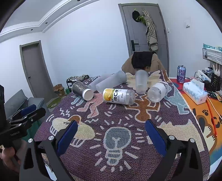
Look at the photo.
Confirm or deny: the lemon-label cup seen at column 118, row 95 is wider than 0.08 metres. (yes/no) no
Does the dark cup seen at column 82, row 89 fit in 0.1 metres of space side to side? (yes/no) yes
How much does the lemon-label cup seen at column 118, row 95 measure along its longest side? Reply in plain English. Roughly 0.136 metres.
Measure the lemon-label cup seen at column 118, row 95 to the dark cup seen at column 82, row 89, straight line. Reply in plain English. About 0.200 metres, straight-line.
